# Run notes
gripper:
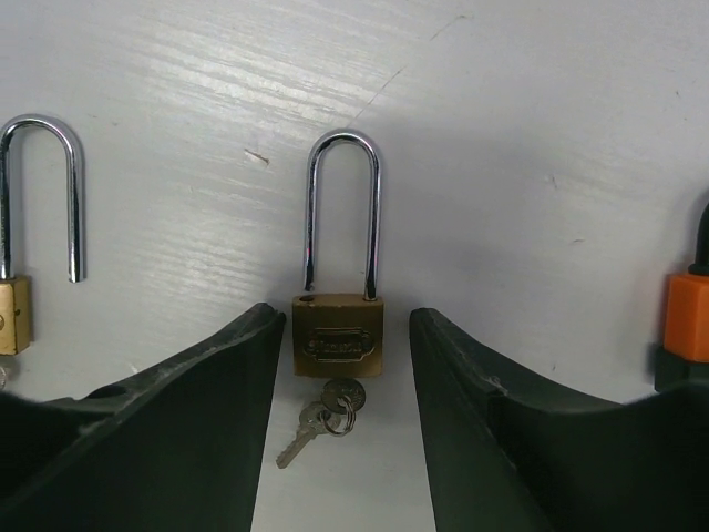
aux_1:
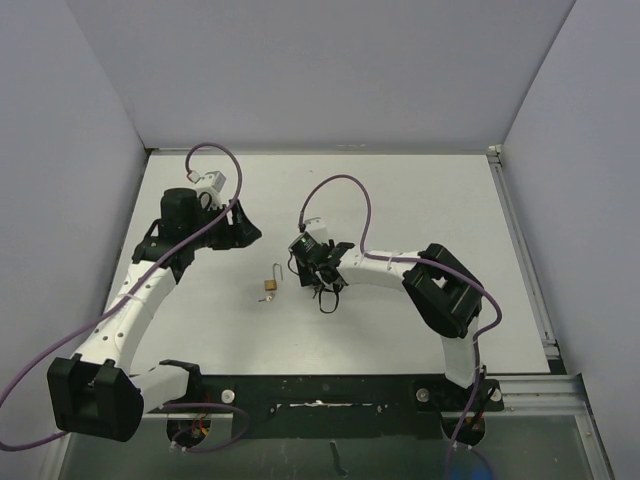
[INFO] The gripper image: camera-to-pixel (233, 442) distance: 101 mm.
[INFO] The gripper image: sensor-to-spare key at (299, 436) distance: 163 mm.
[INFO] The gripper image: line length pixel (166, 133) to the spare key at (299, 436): 116 mm.
